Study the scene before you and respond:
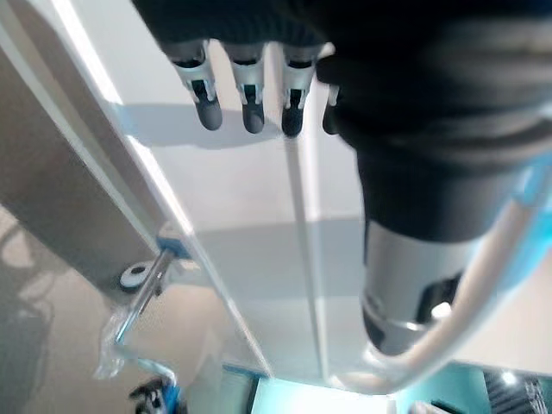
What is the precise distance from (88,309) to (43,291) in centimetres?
13.7

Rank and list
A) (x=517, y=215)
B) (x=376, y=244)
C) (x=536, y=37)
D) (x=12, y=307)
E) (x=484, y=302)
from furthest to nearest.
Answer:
1. (x=12, y=307)
2. (x=484, y=302)
3. (x=517, y=215)
4. (x=376, y=244)
5. (x=536, y=37)

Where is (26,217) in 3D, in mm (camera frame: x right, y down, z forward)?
(-524, -6, 550)

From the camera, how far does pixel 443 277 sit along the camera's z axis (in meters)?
0.070

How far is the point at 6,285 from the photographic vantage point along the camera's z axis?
529 mm

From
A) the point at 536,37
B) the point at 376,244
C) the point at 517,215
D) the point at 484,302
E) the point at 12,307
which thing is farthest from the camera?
the point at 12,307

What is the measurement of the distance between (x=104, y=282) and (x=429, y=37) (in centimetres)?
90.0

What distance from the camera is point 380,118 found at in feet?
0.179

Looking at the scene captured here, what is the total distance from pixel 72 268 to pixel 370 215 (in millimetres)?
802

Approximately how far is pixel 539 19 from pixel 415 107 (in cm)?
2.0

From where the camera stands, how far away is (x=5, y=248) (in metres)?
0.522

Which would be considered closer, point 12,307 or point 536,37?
point 536,37

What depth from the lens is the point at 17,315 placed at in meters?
0.551

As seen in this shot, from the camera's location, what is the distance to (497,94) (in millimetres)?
45

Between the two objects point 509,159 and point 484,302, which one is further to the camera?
point 484,302

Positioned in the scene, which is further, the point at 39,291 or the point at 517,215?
the point at 39,291

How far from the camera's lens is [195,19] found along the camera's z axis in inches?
2.74

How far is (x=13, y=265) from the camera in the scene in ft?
1.763

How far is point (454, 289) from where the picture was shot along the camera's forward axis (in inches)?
2.94

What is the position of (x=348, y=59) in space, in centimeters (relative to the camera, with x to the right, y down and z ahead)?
(1.3, -3.1, 5.3)

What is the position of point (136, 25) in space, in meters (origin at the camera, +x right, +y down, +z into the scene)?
(-0.083, -0.110, 0.153)

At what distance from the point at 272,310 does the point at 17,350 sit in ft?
1.923

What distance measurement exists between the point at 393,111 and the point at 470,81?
0.012 m
